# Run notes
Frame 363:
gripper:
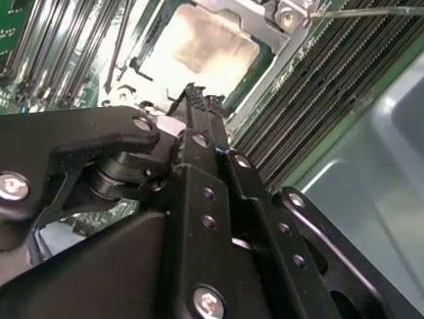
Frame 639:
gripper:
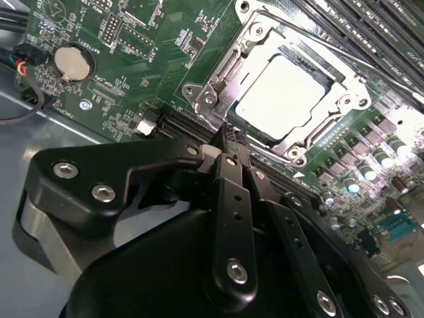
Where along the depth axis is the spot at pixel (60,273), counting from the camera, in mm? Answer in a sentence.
The spot at pixel (60,273) is at a depth of 67 mm.
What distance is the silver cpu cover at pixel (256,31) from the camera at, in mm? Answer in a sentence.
The camera depth at the silver cpu cover at pixel (256,31) is 139 mm.
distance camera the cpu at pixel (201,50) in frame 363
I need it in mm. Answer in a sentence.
The depth of the cpu at pixel (201,50) in frame 363 is 175 mm.
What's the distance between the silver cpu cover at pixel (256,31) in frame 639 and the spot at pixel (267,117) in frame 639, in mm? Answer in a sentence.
Taking depth into account, the silver cpu cover at pixel (256,31) in frame 639 and the spot at pixel (267,117) in frame 639 are 50 mm apart.
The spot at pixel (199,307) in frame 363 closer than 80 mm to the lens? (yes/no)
Yes
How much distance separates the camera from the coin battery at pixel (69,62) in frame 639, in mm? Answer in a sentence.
The coin battery at pixel (69,62) in frame 639 sits 151 mm from the camera.
